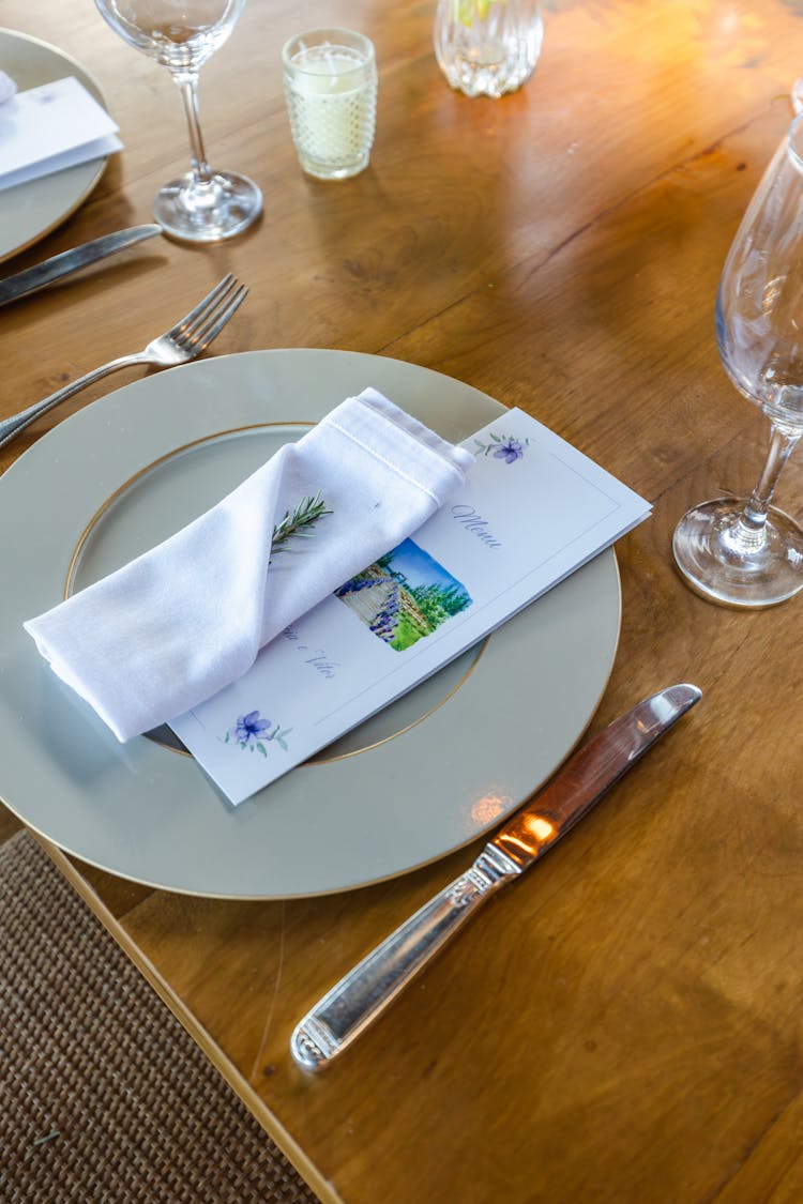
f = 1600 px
Please compare the white candle and the folded napkin near column 230, row 574 and say which is nearer to the camera.
Should be the folded napkin.
Set the gripper width for the white candle: how wide is it?
Roughly 52 mm.
Let me know the depth of the cutlery on table near column 485, row 875.
Close to 675 mm.
Any idea how wide the menu card near column 415, row 605 is?
About 89 mm, judging by the image.
What gripper opening do I need for the ornate knife handle near column 396, row 962?
19 mm, roughly.
